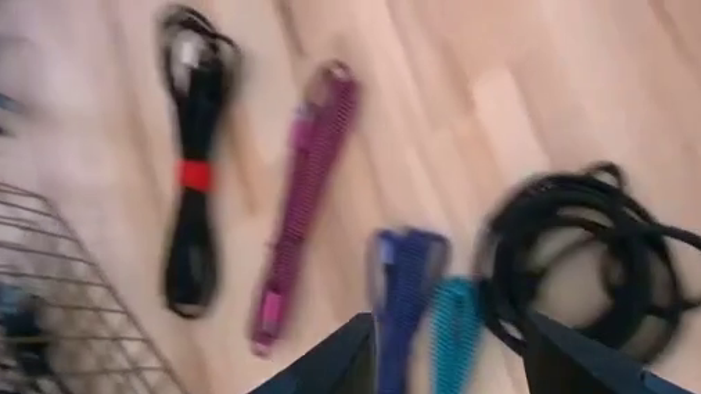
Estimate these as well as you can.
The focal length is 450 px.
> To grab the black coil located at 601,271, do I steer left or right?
Pretty sure it's right.
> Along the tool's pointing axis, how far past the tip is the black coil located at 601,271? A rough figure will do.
Still 4 in.
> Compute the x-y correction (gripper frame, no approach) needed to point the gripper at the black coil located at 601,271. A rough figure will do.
Move the gripper 3 in right and 1 in down.
